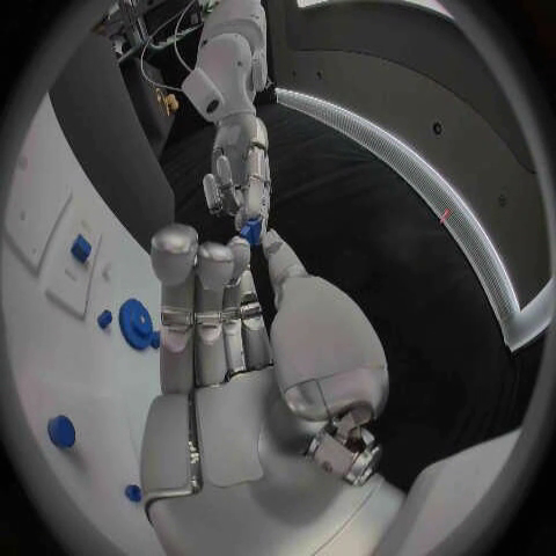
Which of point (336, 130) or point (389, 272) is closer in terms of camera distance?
point (389, 272)

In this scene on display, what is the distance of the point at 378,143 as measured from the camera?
1.027m

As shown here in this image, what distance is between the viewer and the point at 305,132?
1.321 meters

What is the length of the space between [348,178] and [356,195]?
0.504 feet

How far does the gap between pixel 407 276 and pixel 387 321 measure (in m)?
0.267

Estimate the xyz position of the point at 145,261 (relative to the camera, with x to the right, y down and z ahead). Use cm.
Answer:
(-25.3, -2.5, 24.6)

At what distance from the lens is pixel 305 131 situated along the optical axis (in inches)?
52.38

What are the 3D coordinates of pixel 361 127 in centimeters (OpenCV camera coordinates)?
(82.9, -112.7, 107.5)

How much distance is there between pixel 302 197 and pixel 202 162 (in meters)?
0.988

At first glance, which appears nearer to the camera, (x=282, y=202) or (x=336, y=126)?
(x=282, y=202)

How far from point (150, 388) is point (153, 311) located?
0.114m

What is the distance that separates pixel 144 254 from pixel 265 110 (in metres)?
2.270

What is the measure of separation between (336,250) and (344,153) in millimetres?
892

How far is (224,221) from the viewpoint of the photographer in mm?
930

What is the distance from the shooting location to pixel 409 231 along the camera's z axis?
0.780 metres

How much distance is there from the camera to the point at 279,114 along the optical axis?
1.567 m

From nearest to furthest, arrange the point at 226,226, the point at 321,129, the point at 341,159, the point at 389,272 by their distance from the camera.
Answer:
the point at 389,272 < the point at 226,226 < the point at 341,159 < the point at 321,129

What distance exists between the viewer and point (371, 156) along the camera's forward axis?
43.94 inches

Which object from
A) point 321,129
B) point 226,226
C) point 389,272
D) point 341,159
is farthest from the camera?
point 321,129

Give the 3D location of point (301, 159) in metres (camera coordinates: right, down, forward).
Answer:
(0.227, -0.773, 1.132)

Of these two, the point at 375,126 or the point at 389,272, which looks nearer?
the point at 389,272

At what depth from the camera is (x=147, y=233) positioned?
28.8 centimetres

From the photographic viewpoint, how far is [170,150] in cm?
148.3
